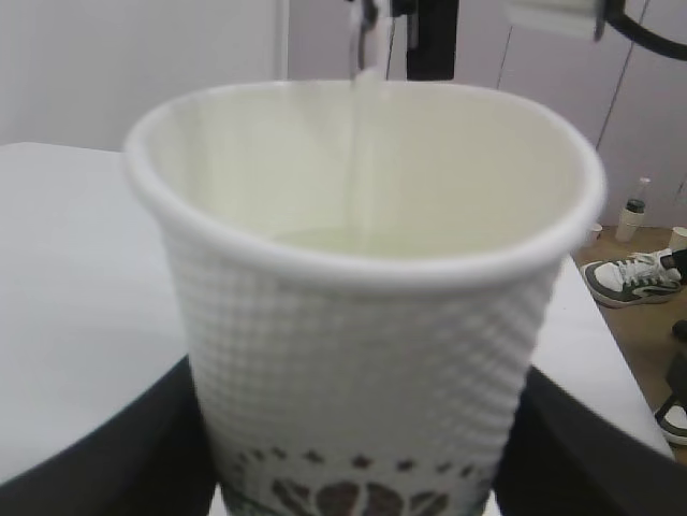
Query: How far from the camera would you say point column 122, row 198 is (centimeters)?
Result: The camera is 52.2 centimeters from point column 122, row 198.
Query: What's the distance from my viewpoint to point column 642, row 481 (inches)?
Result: That's 2.5 inches.
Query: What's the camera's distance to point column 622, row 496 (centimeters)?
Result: Looks like 6.3 centimeters.
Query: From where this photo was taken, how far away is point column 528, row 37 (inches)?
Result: About 57.8 inches from the camera.
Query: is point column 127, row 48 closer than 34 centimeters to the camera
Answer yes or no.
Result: No.
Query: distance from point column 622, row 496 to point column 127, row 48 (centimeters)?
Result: I get 81.8 centimeters.
